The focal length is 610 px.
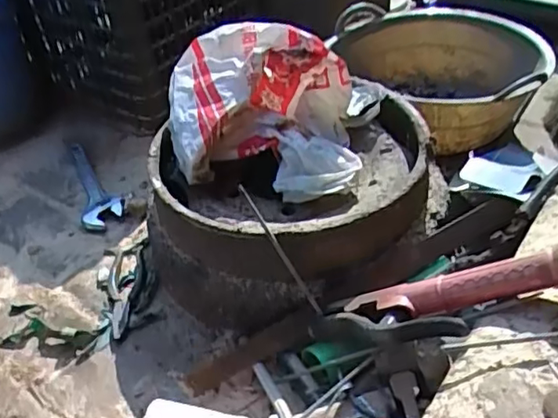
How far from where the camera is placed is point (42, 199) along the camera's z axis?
1.164 meters

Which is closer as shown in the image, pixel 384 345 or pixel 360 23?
pixel 384 345

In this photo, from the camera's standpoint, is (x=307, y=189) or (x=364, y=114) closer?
(x=307, y=189)

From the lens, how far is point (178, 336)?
82.5 centimetres

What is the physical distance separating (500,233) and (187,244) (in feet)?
1.285

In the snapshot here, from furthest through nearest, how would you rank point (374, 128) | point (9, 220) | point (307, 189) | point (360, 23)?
point (360, 23) > point (9, 220) > point (374, 128) > point (307, 189)

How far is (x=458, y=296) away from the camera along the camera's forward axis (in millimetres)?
622

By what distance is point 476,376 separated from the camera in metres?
0.549

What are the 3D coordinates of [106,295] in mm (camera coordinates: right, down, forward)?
(-256, 128, 898)

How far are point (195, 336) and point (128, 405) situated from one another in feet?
0.412

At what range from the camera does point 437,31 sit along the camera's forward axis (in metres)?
1.251

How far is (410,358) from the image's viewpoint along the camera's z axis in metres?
0.654

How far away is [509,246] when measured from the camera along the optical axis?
0.734 meters

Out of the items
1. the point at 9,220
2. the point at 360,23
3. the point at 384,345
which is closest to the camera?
the point at 384,345

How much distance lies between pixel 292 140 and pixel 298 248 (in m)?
0.171

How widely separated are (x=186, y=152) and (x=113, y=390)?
33.0 cm

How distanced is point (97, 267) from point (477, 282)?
1.930 feet

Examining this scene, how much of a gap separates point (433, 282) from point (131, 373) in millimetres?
405

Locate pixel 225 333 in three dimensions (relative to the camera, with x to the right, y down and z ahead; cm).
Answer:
(-7.2, 16.6, 81.7)

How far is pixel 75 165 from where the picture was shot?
1.203m

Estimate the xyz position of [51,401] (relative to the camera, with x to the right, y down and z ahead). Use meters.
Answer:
(-0.286, 0.242, 0.760)

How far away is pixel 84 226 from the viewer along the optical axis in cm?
104.2

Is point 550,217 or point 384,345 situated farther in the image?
point 550,217
